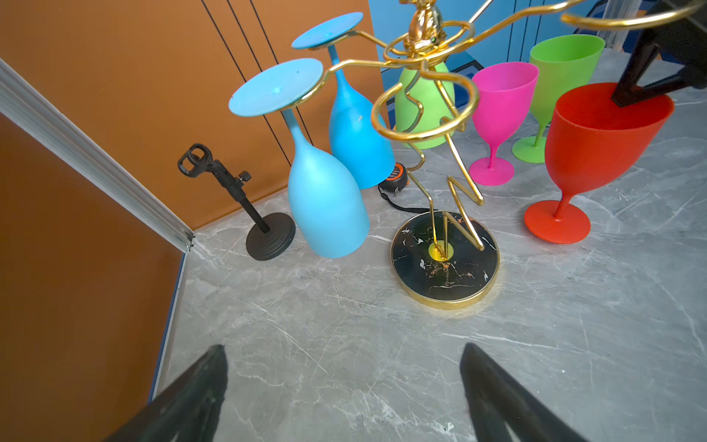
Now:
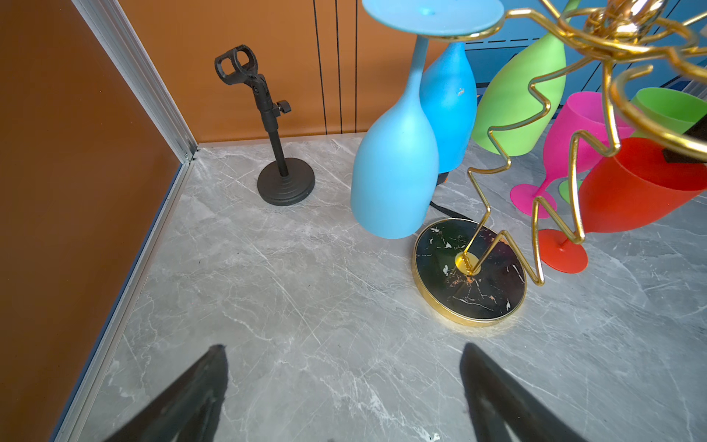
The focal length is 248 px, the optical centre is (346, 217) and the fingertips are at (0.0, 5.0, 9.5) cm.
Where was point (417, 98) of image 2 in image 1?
[305, 143]
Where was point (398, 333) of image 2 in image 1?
[395, 338]
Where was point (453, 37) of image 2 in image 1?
[292, 103]
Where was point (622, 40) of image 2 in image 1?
[425, 52]
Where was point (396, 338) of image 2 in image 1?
[393, 343]
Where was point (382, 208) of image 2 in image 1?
[321, 233]
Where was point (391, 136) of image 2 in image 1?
[300, 178]
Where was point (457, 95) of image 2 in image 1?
[358, 121]
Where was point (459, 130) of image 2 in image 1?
[374, 145]
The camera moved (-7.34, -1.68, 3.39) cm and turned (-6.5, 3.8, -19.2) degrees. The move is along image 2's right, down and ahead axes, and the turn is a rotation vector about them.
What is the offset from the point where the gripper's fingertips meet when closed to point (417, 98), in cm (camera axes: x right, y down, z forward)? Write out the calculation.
Match in image 1: (305, 143)
Lens distortion: small
Corrected for the turn = (305, 143) rotated by (6.5, -3.8, 19.2) degrees = (319, 98)
Disparity in x = 319 - 417 = -98 px
Pixels from centre = 319 - 346 = -27 px
Depth = (focal length * move right - pixels from centre * move ahead) / disparity = (248 * (-7.34) - (-27) * 3.39) / (-98) = (-1820.32 - (-91.53)) / (-98) = -1728.79 / (-98) = 17.6 cm
Right of the camera: about 5.1 cm
Down from the camera: about -7.9 cm
Offset = (right, down, depth) - fingertips = (5.1, -7.9, 17.6) - (0.0, 5.0, 9.5) = (5.1, -12.9, 8.1) cm
If I closed now, would that point be between the fingertips? no
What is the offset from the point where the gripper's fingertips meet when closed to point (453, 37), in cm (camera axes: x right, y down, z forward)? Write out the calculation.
Match in image 1: (292, 103)
Lens distortion: small
Corrected for the turn = (292, 103) rotated by (6.5, -3.8, 19.2) degrees = (320, 50)
Disparity in x = 320 - 453 = -133 px
Pixels from centre = 320 - 346 = -26 px
Depth = (focal length * move right - pixels from centre * move ahead) / disparity = (248 * (-7.34) - (-26) * 3.39) / (-133) = (-1820.32 - (-88.14)) / (-133) = -1732.18 / (-133) = 13.0 cm
Right of the camera: about 5.7 cm
Down from the camera: about -8.8 cm
Offset = (right, down, depth) - fingertips = (5.7, -8.8, 13.0) - (0.0, 5.0, 9.5) = (5.7, -13.8, 3.5) cm
If I closed now, would that point be between the fingertips? no
